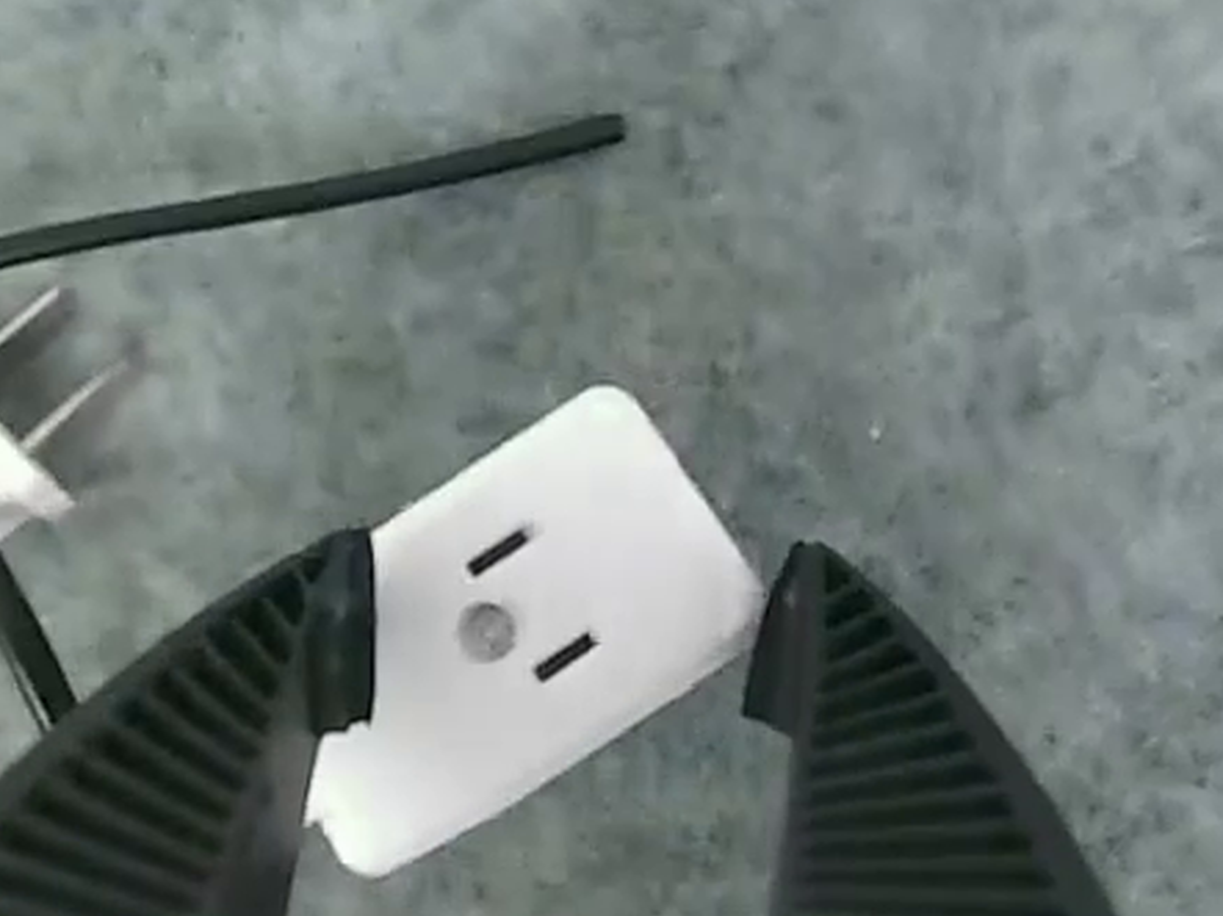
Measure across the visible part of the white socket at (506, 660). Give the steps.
Real span: about 3.0 cm
Opposite edges: (406, 511), (575, 764)
Span in pixels = sqrt((575 - 406)^2 + (764 - 511)^2) = 304 px
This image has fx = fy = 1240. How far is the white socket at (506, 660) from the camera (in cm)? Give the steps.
Depth = focal length * real span / span in pixels = 1240 * 3.0 / 304 = 12.2 cm
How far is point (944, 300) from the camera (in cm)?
14.0
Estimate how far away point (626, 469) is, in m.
0.122
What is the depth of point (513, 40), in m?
0.147
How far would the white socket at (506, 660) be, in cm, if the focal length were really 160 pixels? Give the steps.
Depth = focal length * real span / span in pixels = 160 * 3.0 / 304 = 1.6 cm
